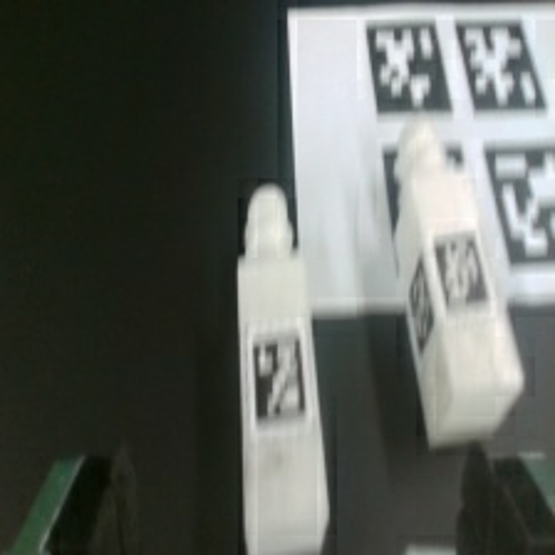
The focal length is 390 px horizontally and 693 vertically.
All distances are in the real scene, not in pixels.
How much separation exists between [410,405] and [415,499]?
0.98 inches

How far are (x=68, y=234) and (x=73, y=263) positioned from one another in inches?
0.49

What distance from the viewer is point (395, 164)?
9.26 inches

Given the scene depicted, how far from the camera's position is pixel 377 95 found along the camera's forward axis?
25.4 cm

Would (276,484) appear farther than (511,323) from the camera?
No

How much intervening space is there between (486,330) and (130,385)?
16.1cm

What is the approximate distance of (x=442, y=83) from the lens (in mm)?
259

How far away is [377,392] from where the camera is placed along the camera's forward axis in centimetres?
18.8

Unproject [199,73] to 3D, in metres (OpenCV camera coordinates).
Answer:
(-0.054, -0.074, 0.259)

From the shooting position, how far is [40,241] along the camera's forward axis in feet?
0.698

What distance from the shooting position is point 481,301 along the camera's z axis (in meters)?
0.171

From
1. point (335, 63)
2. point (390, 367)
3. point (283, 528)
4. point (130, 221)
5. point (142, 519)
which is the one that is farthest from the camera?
point (335, 63)

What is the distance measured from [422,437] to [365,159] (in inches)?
3.90

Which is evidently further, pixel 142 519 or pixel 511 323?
pixel 511 323

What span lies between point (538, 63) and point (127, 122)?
0.899ft

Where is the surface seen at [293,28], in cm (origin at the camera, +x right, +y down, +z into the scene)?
(0.9, -9.6, 27.4)

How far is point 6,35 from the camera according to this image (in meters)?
0.268

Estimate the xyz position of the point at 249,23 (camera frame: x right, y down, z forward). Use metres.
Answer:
(-0.023, -0.099, 0.276)

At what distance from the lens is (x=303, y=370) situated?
0.156 m

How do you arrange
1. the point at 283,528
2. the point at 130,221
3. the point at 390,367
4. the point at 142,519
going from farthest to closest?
the point at 130,221 > the point at 390,367 > the point at 142,519 > the point at 283,528

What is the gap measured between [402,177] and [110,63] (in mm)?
192

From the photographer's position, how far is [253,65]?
0.859ft

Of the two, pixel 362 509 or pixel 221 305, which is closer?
pixel 362 509
